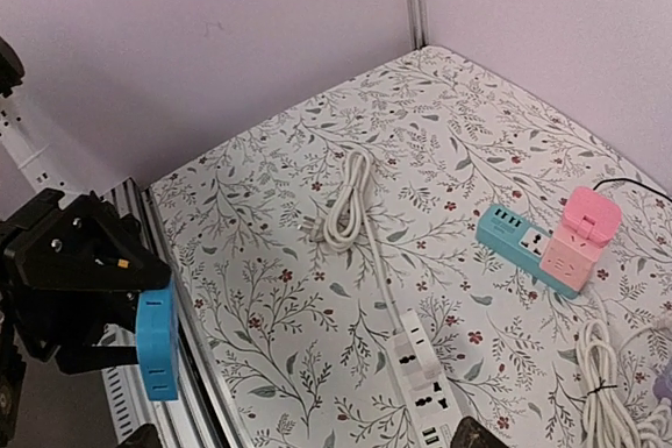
<question>If this image were projected onto a thin screen and watched from in front of the screen, would the blue power strip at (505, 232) appear to the right or left of the blue socket block at (156, 325)?</question>
<answer>Right.</answer>
<question>Suppose a robot drags the blue power strip a little to the left. Relative to the image, is that toward the centre or away from the centre?</question>
<answer>Toward the centre.</answer>
<question>Would the test x > width / 2 evaluate to true for the blue socket block at (156, 325)?</question>
<answer>No.</answer>
<question>If the camera focused exactly on the blue power strip, would the blue socket block at (156, 325) be blurred because it lies in front of the focus or behind the focus?</question>
<answer>In front of the focus.</answer>
<question>By the rule that equal-sized things look smaller with distance, which of two equal-sized objects at these positions would seem largest, the blue power strip or the blue socket block at (156, 325)?</question>
<answer>The blue socket block.</answer>
